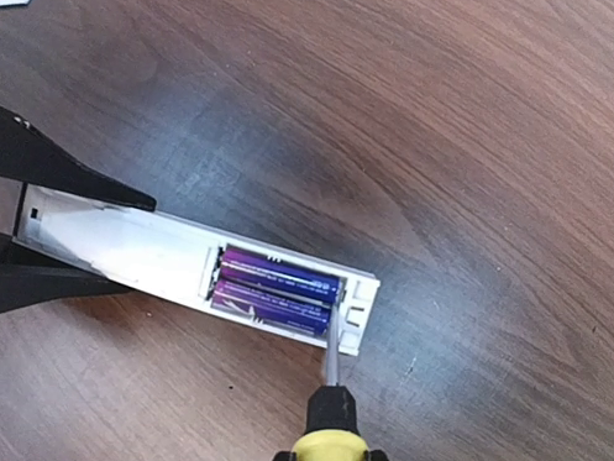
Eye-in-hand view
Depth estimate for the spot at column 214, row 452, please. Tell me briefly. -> Close to 15.9 cm.
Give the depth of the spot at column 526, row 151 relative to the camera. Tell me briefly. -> The camera is 18.6 cm from the spot at column 526, row 151.
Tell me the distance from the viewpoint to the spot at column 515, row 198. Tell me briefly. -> Depth: 17.9 cm.
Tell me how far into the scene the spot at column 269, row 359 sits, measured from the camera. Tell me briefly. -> That's 16.9 cm.
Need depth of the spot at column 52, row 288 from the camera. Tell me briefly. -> The camera is 13.2 cm from the spot at column 52, row 288.
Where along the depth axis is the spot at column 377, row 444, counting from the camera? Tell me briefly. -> The depth is 15.5 cm.
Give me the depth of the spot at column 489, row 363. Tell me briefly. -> About 16.0 cm.
